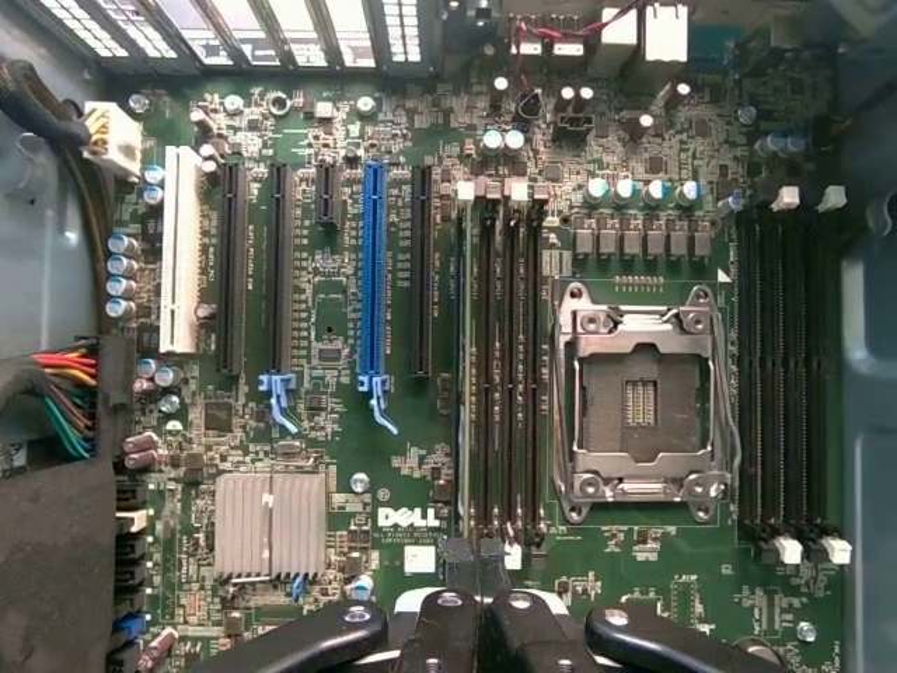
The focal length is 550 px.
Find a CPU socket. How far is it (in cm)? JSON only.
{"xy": [639, 389], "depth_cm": 24.0}
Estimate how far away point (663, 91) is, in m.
0.247
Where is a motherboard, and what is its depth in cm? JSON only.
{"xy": [478, 307], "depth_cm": 24.2}
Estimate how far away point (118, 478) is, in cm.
23.6
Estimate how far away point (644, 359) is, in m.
0.240
